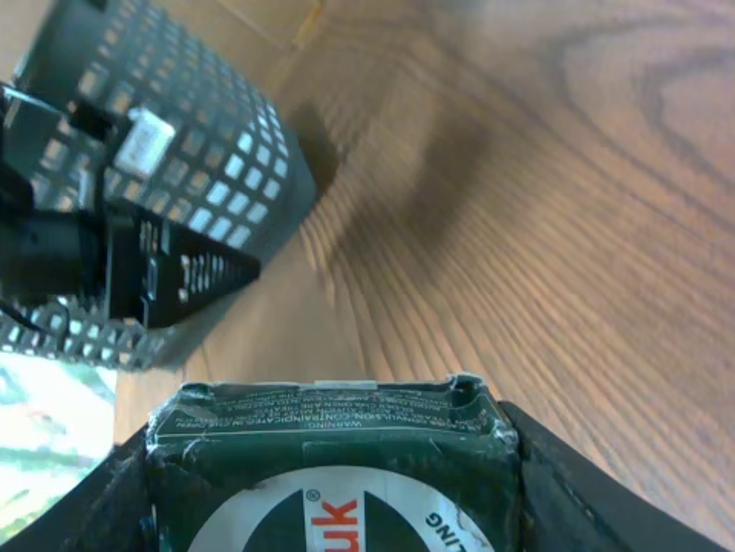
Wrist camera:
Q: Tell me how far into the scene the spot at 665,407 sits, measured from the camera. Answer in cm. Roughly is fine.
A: Roughly 22 centimetres.
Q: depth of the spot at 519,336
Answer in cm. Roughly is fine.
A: That's 29 centimetres.
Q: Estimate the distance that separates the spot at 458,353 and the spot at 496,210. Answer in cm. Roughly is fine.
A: ~10 centimetres
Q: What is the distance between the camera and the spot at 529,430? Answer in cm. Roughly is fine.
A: 8 centimetres, roughly.
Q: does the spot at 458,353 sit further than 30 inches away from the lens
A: No
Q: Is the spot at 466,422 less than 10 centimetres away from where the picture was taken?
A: Yes
